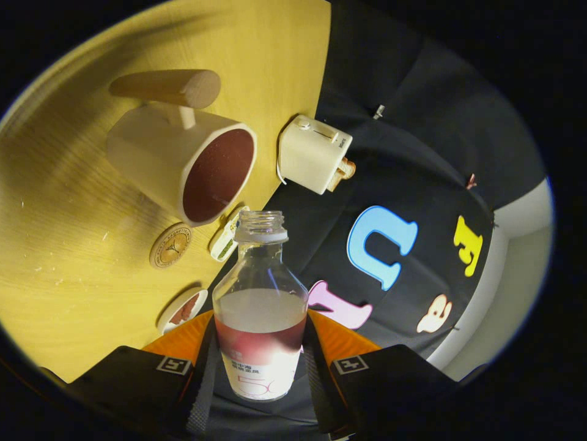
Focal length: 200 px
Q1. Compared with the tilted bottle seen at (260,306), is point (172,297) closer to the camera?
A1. No.

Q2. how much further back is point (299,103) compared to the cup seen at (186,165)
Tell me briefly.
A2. From the viewpoint, point (299,103) is farther than the cup seen at (186,165) by approximately 14 inches.

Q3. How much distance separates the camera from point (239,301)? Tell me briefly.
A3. Relative to the camera, point (239,301) sits at a depth of 4 inches.

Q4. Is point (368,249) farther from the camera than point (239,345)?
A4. Yes.

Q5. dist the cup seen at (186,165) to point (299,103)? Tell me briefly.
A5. The distance separating the cup seen at (186,165) and point (299,103) is roughly 20 inches.

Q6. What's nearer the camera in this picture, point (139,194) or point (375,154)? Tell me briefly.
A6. From the camera's viewpoint, the closer of point (139,194) and point (375,154) is point (139,194).

